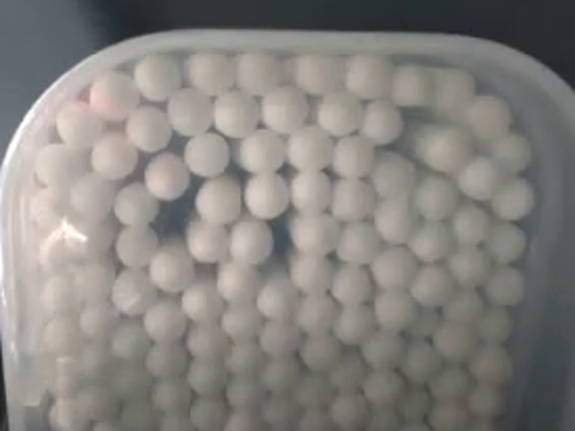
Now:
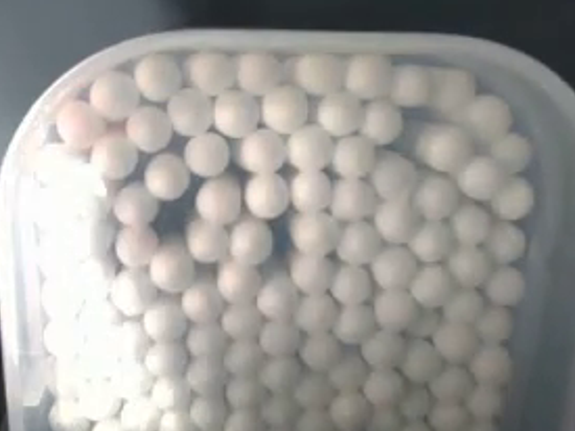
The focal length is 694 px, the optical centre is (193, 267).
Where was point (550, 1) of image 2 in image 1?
out of view
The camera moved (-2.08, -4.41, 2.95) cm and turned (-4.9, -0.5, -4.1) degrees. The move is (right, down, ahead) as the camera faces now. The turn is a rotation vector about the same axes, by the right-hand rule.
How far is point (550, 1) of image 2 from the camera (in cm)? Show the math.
Match in image 1: out of view, so can't triangulate
Depth by eye ≈ 17.5 cm
